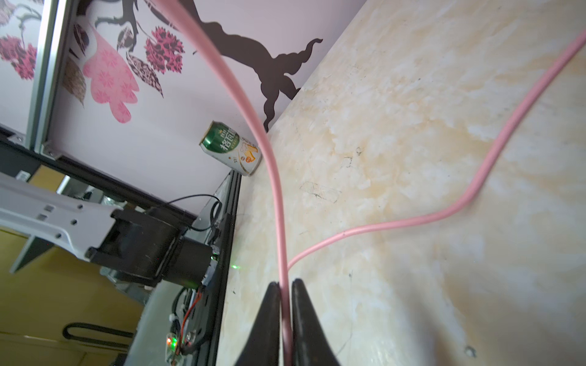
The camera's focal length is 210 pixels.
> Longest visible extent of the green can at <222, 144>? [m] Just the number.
0.112
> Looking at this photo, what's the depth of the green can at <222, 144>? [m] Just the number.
0.384
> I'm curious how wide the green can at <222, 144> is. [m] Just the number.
0.058
